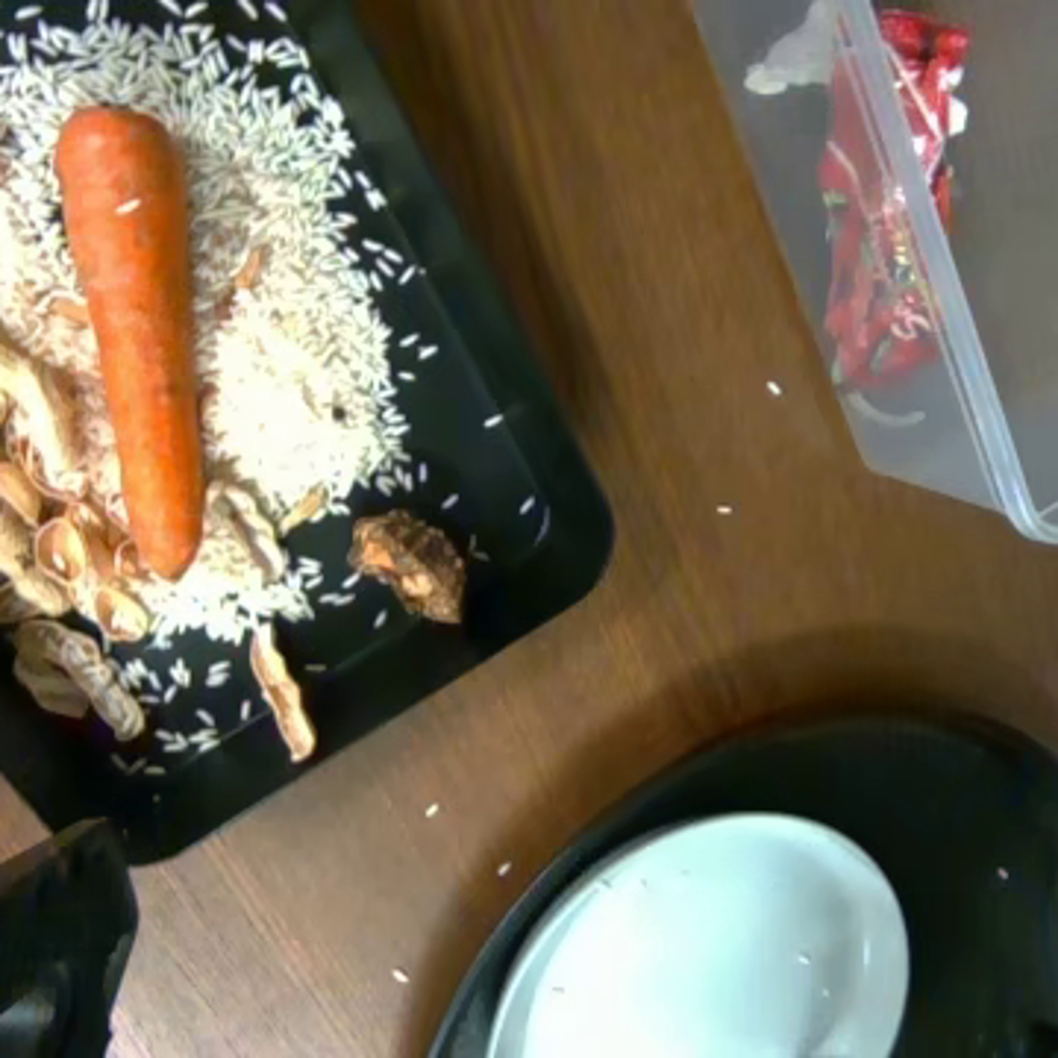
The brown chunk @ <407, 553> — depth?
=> Close to 307 mm.
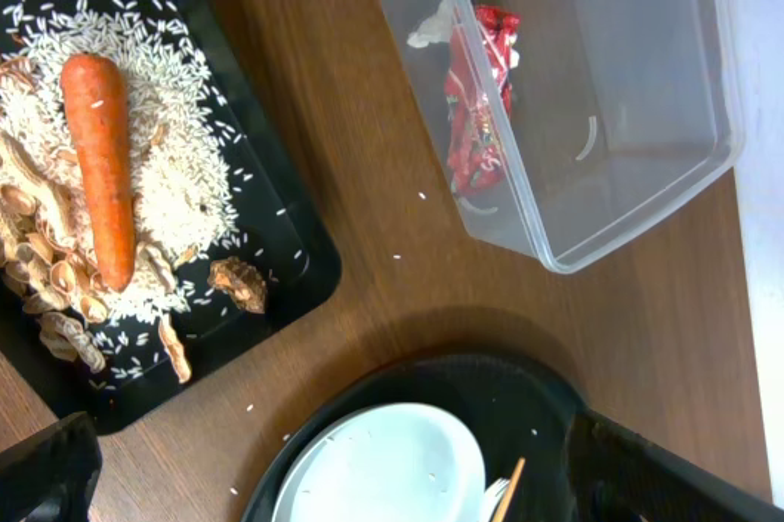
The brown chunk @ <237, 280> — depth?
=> Close to 307 mm.
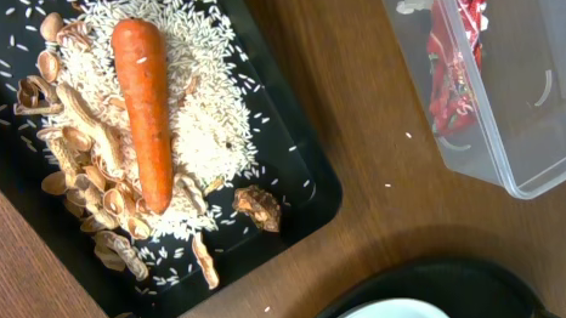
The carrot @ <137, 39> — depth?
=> Close to 249 mm.
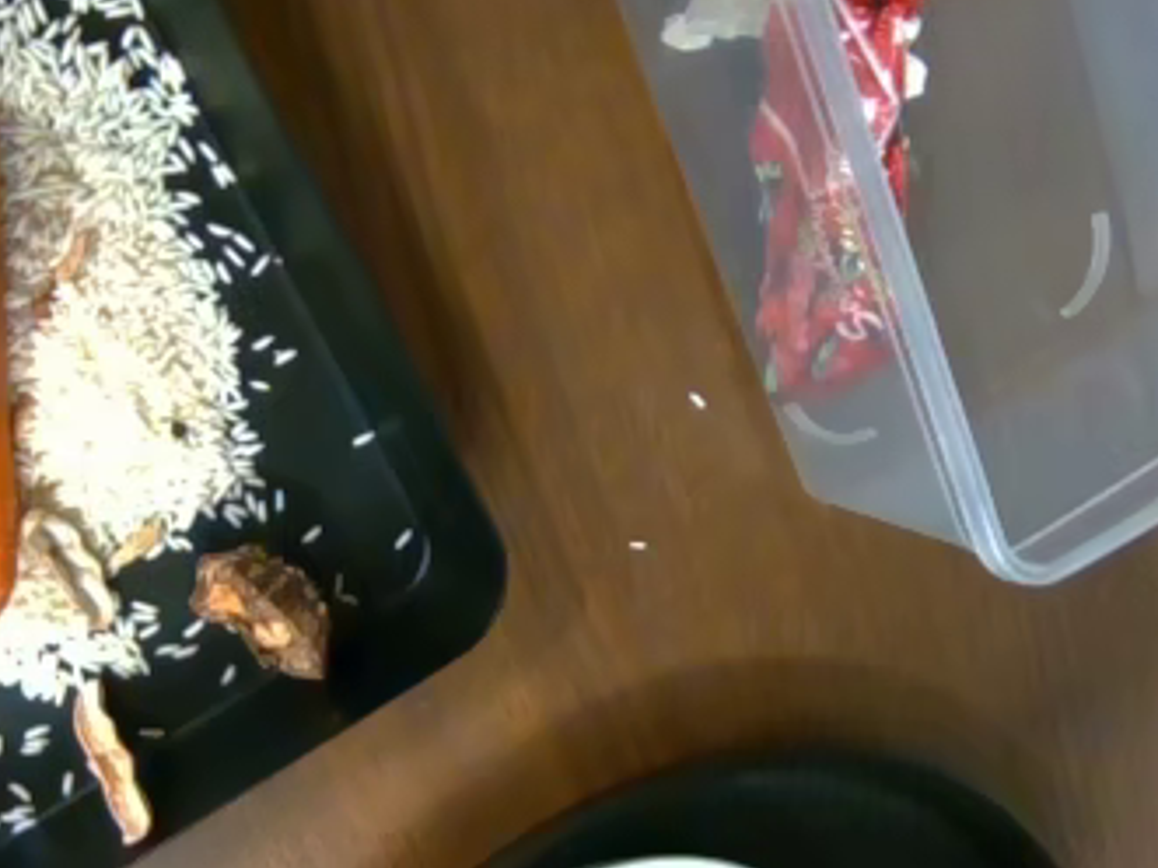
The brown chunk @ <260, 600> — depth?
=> Close to 307 mm.
